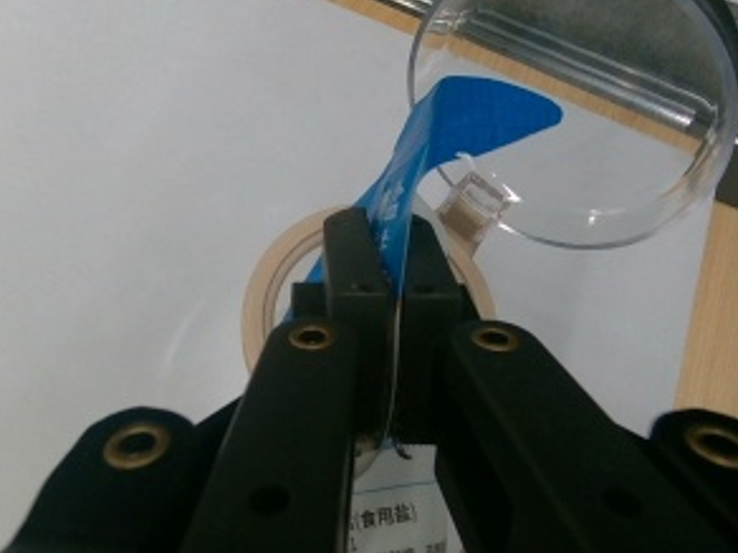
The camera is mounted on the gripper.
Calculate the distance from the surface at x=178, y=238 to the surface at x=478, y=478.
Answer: Approx. 8.9 inches.
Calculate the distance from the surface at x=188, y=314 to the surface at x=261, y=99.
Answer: Approx. 4.9 inches.
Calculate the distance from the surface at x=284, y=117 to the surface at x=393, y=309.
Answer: Approx. 9.0 inches.
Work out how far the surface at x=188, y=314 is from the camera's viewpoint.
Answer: Approx. 10.0 inches.
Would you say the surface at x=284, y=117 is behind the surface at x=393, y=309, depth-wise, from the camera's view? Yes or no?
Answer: Yes.
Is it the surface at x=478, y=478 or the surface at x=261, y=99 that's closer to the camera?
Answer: The surface at x=478, y=478.
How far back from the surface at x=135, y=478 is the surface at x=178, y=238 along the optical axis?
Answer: Approx. 8.2 inches.
